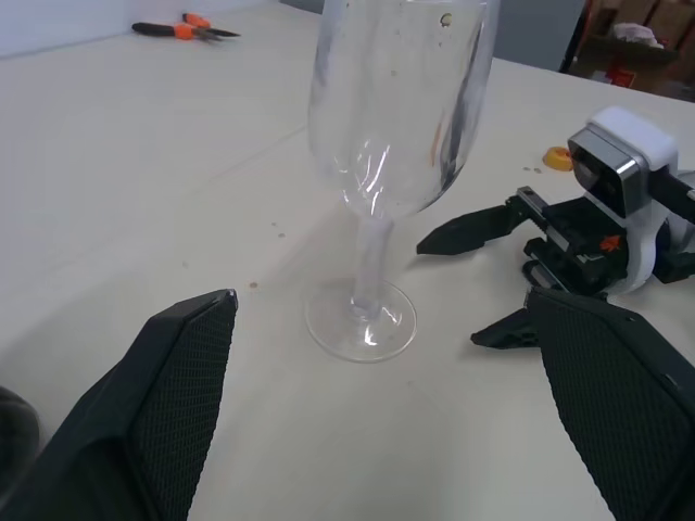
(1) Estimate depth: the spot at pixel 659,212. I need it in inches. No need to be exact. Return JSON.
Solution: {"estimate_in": 9}
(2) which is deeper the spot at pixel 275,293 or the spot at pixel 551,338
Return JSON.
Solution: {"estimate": "spot at pixel 275,293"}
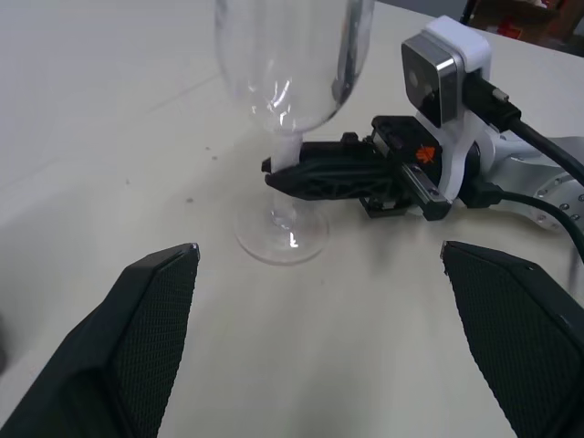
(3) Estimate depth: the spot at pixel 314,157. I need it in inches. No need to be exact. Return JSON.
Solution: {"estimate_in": 8}
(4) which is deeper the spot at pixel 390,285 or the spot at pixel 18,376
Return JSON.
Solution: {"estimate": "spot at pixel 390,285"}
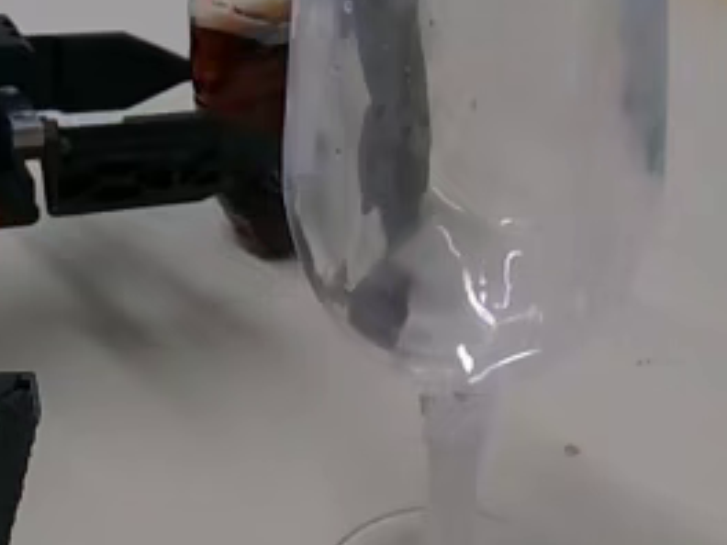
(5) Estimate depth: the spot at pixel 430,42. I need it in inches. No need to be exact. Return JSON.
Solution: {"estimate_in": 7}
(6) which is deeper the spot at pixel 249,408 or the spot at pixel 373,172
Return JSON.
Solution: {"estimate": "spot at pixel 249,408"}
